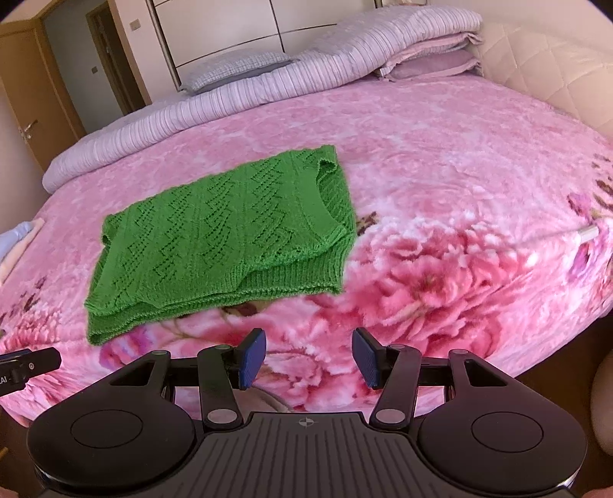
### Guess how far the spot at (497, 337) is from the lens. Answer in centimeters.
31.6 cm

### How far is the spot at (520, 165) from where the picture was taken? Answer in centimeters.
34.2 cm

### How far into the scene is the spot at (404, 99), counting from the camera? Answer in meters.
0.660 m

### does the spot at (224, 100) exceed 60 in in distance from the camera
no

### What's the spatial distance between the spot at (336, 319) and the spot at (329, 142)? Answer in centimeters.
40.3 cm

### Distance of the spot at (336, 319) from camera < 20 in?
yes

